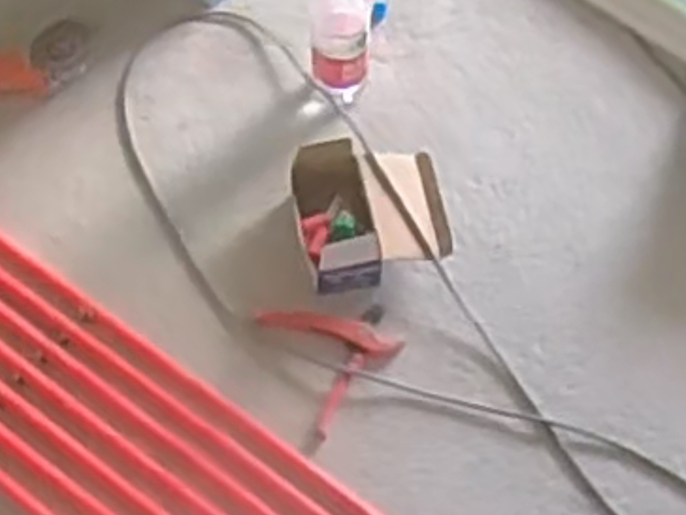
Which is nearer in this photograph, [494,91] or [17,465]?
[17,465]

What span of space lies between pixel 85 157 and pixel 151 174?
10.8 cm

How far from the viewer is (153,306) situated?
1709 mm

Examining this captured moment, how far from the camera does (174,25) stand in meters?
1.95

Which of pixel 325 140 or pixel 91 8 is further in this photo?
pixel 91 8

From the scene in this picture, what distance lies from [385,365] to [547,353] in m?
0.23

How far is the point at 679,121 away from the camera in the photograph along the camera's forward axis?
1.78m

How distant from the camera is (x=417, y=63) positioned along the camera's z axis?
189.3cm

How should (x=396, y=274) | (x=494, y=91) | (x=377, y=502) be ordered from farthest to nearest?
(x=494, y=91) → (x=396, y=274) → (x=377, y=502)

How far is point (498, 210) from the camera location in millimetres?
1756

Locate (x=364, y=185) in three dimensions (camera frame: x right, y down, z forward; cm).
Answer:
(3.1, -10.1, 169.2)

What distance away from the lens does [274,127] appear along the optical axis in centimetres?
184.0

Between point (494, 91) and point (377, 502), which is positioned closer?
point (377, 502)

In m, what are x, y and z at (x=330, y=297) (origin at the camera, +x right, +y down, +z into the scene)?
(-0.017, 0.056, 1.671)

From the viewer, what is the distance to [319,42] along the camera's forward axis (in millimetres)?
1758

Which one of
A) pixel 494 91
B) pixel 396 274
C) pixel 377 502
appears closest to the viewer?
pixel 377 502

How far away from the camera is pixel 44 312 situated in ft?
5.61

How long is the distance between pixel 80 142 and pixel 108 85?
110mm

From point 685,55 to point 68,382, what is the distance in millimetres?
1057

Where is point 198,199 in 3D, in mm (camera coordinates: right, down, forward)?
(-215, -87, 1770)

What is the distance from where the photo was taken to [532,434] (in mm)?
1578

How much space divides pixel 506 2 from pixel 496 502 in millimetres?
871

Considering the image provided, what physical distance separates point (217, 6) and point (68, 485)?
0.84 meters
